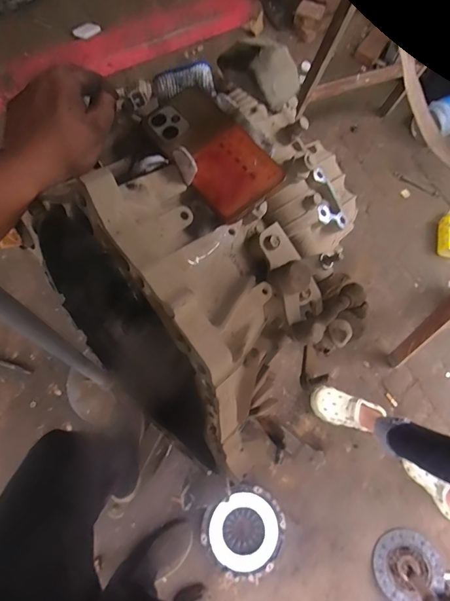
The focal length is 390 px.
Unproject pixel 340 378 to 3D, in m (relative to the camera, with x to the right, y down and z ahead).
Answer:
(0.418, 0.283, 1.397)

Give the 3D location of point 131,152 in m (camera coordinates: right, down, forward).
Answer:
(-0.101, -0.160, 0.416)

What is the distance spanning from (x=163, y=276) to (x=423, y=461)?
97.2 cm

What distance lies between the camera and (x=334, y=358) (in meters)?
1.413

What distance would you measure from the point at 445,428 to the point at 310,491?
0.531 meters

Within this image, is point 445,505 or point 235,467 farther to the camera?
point 445,505

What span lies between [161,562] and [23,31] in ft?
8.040

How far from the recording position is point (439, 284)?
1.453 metres

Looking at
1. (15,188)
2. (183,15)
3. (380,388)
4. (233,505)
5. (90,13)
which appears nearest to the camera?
(15,188)

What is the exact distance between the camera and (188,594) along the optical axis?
45.05 inches

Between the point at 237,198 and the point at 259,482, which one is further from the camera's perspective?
the point at 259,482

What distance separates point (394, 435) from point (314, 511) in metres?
0.364

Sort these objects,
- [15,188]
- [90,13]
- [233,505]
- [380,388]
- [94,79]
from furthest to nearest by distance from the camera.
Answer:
[90,13]
[380,388]
[233,505]
[94,79]
[15,188]

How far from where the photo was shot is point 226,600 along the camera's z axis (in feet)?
3.789

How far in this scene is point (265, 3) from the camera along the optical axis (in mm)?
1910

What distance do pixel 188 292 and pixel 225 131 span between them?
19.0cm

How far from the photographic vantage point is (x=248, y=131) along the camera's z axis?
38.6cm

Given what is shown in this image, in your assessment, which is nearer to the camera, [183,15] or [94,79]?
[94,79]

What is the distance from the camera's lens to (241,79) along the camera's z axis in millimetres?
340

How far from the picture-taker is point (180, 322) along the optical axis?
0.288 m

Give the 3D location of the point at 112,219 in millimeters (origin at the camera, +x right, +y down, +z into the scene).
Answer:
(-85, -61, 291)

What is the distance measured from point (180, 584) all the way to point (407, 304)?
121.6cm

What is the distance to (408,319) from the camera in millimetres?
1447
